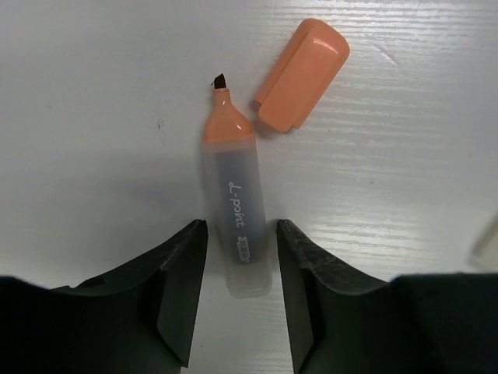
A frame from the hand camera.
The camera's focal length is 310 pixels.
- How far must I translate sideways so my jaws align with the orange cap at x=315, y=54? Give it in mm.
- right: 32 mm
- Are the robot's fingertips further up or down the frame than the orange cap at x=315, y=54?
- down
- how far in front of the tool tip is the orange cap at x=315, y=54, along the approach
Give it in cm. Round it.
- 4 cm
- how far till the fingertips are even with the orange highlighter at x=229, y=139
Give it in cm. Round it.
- 2 cm
